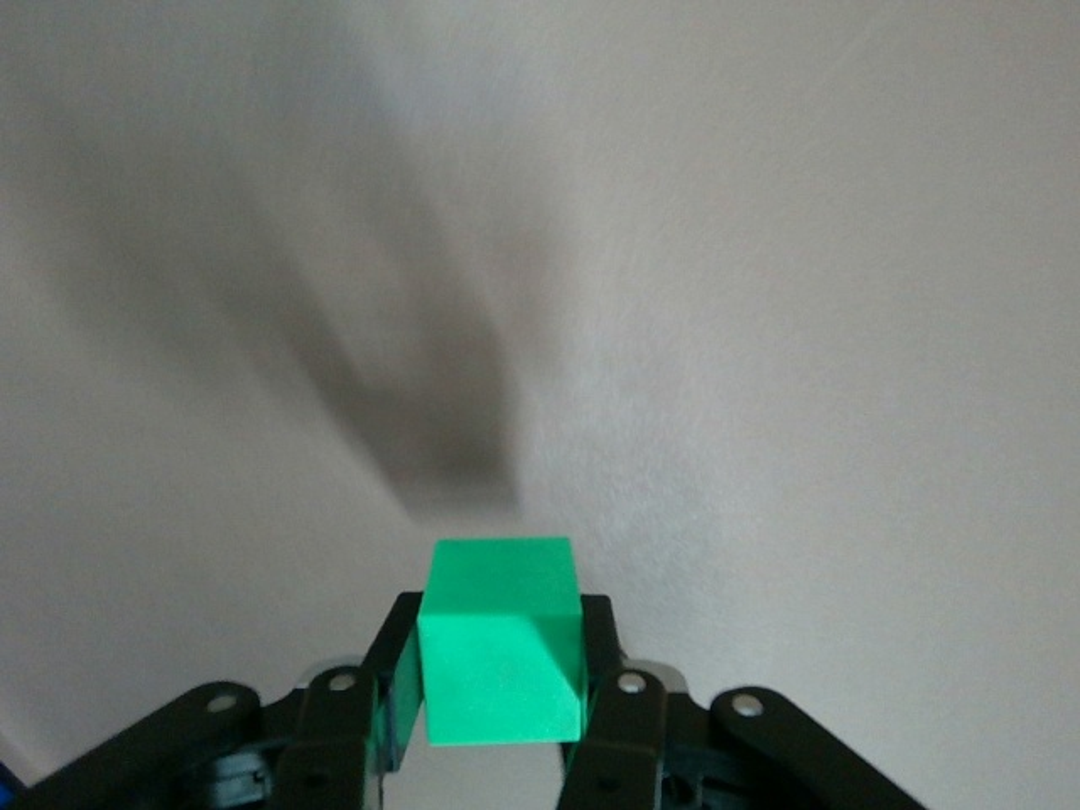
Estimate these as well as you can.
In reality, the green cube @ [502, 642] is 3.4 cm wide.
